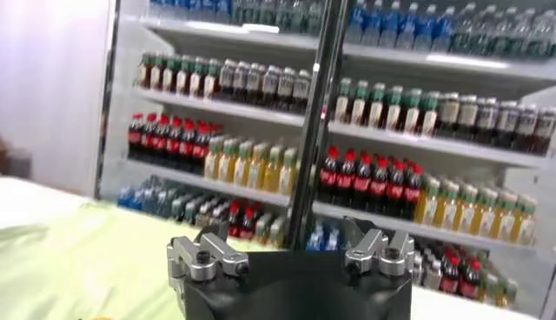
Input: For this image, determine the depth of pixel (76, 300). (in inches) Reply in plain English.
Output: From the viewpoint of this photo, pixel (76, 300) is 12 in away.
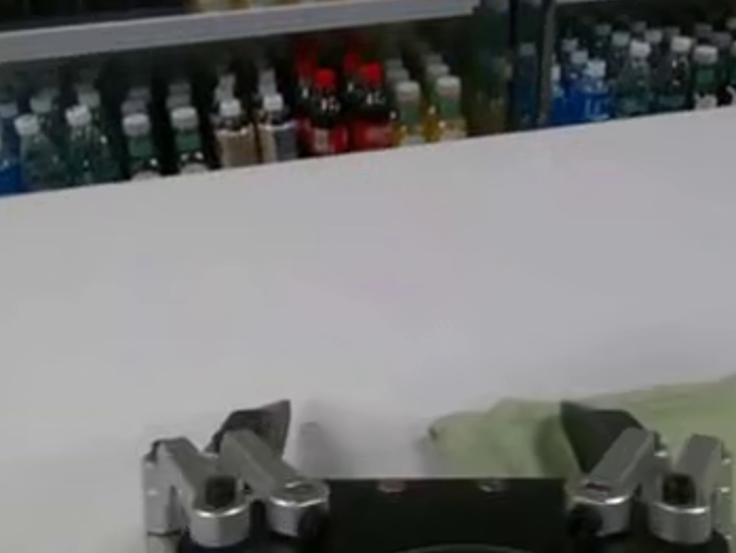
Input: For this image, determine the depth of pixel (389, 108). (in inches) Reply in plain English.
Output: From the viewpoint of this photo, pixel (389, 108) is 44 in away.
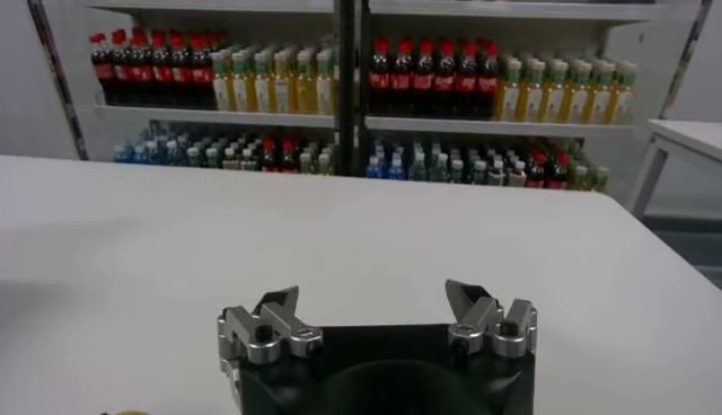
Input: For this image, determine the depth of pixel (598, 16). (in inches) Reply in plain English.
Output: From the viewpoint of this photo, pixel (598, 16) is 43 in away.
